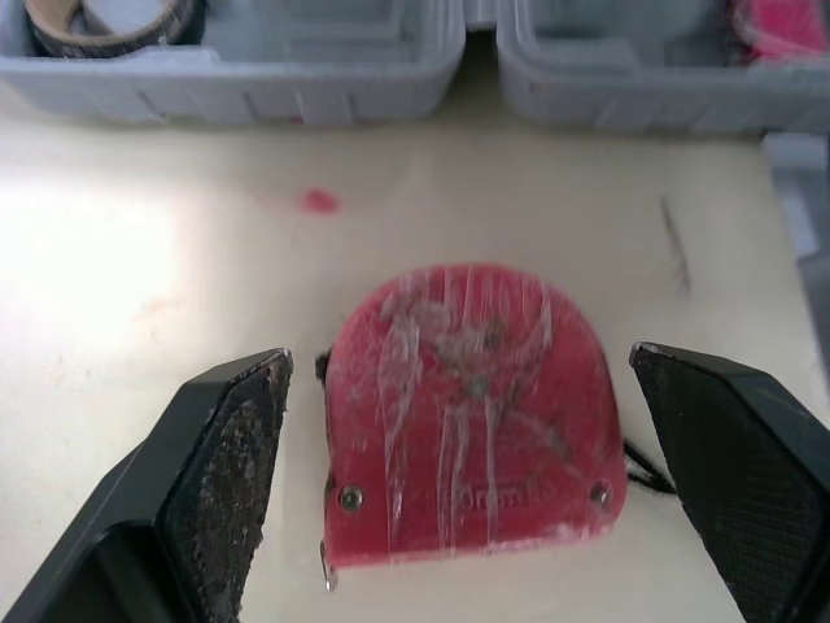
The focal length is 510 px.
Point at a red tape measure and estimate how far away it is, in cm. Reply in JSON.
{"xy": [472, 415], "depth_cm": 9.1}
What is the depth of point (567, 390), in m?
0.093
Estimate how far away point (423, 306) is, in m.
0.098
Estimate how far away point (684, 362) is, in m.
0.086
